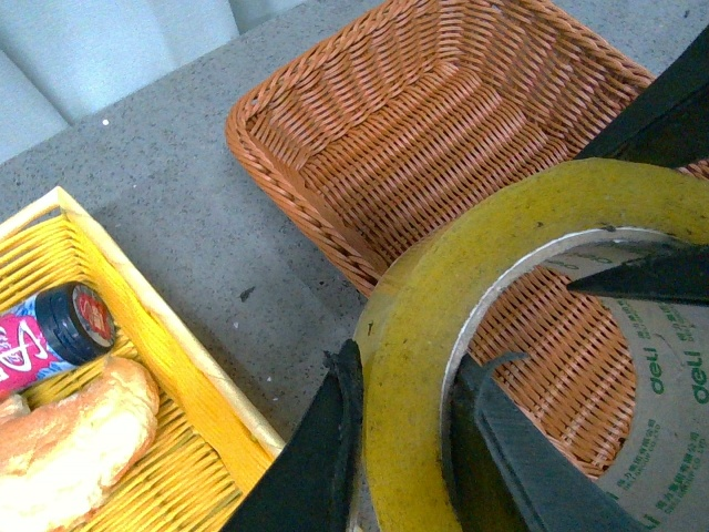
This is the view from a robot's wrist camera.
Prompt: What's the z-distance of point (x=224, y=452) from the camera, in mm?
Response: approximately 248 mm

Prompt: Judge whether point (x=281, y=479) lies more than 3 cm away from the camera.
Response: yes

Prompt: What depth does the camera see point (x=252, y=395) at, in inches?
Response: approximately 10.8 in

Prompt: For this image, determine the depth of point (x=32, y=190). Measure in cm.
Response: approximately 33.7 cm

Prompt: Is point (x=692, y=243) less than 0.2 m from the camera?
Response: yes

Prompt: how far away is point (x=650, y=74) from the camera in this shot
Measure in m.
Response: approximately 0.292 m

